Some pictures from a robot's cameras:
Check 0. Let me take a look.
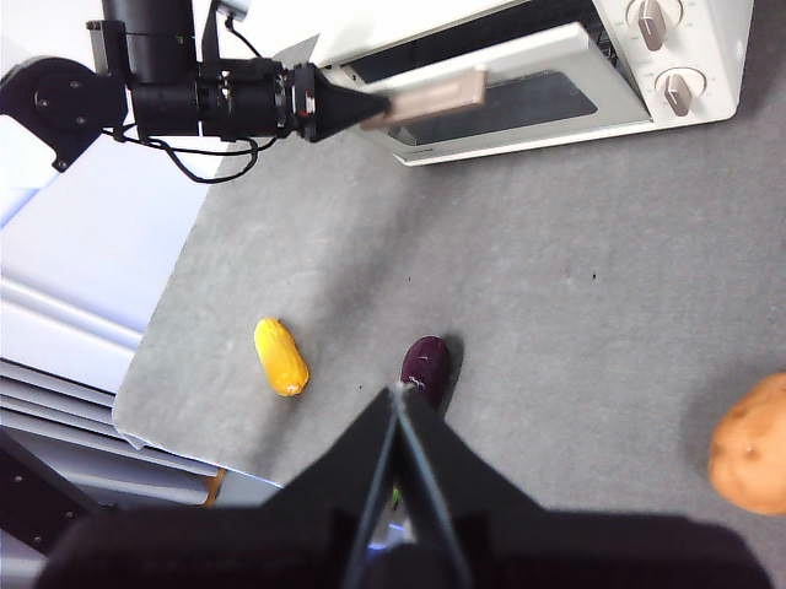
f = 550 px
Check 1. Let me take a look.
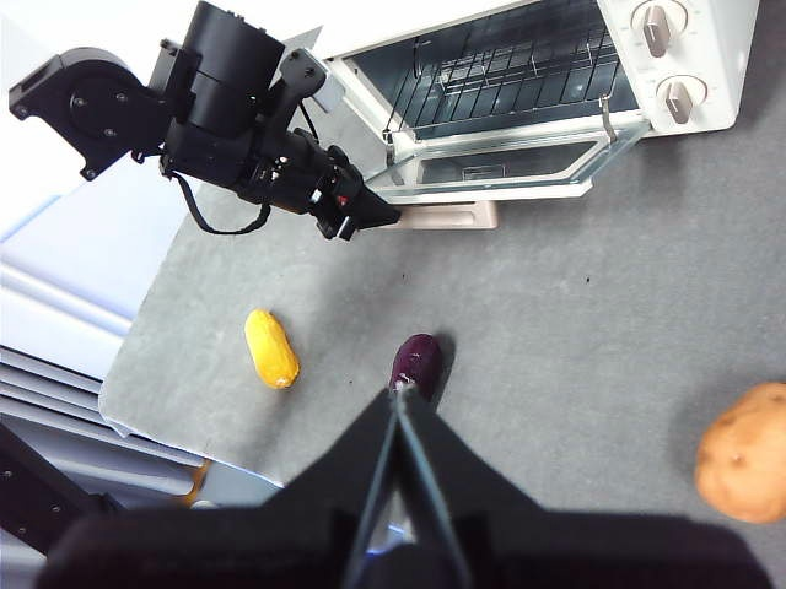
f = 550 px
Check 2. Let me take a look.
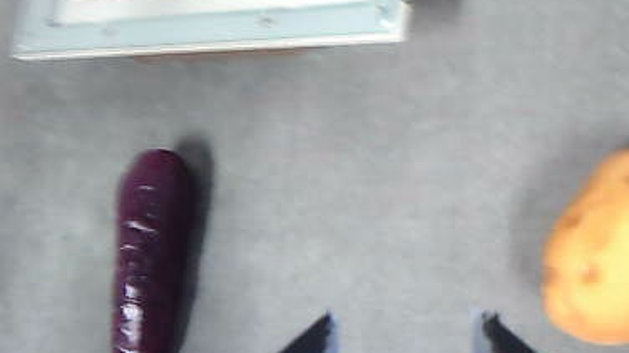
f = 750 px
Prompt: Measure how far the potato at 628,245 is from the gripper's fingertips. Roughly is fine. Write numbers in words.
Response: Twenty-one centimetres.

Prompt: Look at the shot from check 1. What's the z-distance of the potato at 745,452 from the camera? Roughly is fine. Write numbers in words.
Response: Thirty-four centimetres.

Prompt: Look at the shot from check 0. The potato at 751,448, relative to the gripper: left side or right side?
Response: Right.

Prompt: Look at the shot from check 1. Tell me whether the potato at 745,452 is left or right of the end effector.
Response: Right.

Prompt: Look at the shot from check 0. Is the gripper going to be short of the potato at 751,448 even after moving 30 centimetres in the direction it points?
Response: No.

